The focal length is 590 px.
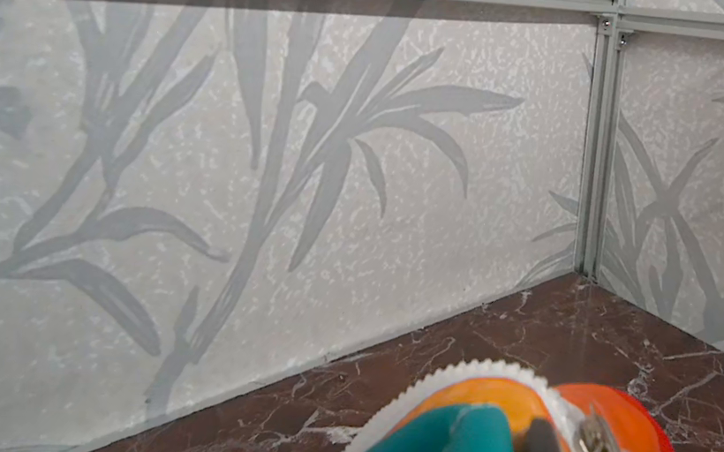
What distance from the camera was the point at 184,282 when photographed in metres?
0.631

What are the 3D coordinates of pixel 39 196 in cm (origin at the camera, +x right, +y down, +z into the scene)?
(-24.8, -2.9, 55.0)

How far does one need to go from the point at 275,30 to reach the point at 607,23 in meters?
0.485

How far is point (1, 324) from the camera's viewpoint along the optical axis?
0.569m

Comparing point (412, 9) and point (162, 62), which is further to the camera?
point (412, 9)

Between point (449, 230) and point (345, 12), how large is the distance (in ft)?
0.982

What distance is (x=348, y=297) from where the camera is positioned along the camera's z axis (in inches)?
28.76

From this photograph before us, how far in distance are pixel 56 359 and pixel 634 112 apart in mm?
719

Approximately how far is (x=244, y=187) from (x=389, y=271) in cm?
21.0

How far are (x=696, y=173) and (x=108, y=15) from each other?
0.695m

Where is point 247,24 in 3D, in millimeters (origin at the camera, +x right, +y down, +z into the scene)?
(-104, -180, 577)

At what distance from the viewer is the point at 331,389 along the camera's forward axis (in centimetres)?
64.6

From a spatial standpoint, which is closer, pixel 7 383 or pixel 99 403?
pixel 7 383

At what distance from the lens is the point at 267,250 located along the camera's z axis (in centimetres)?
66.3

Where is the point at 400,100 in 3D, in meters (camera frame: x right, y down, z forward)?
(0.046, -0.137, 0.686)

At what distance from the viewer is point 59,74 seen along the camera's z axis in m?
0.525

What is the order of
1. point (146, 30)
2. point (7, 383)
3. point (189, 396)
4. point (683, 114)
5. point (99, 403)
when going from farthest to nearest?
point (683, 114)
point (189, 396)
point (99, 403)
point (7, 383)
point (146, 30)

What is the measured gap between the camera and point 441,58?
69.5 centimetres

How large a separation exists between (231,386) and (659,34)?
0.664 metres

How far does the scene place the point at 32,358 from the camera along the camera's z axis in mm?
589

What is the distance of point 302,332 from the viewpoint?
713mm

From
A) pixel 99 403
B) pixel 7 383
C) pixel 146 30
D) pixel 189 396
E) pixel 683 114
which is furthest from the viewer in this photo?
pixel 683 114

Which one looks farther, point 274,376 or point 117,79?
point 274,376
